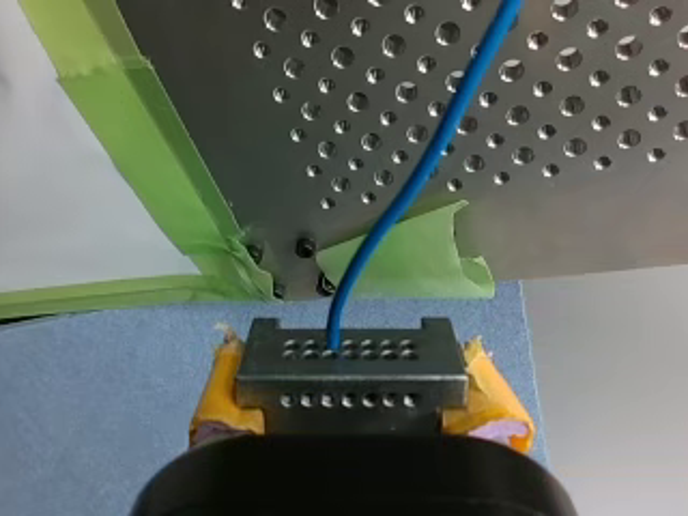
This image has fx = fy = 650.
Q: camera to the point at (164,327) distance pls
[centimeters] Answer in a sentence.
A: The point at (164,327) lies at roughly 42cm from the camera.
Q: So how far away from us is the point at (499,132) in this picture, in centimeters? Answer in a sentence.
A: The point at (499,132) lies at roughly 27cm from the camera.
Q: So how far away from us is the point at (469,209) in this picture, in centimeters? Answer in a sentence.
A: From the lens, the point at (469,209) is about 30cm away.
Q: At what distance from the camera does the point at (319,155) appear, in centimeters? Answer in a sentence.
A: The z-distance from the camera to the point at (319,155) is 29cm.
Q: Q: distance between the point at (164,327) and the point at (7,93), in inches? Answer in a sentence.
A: The straight-line distance between the point at (164,327) and the point at (7,93) is 7in.
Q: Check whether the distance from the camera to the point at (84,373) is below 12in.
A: no
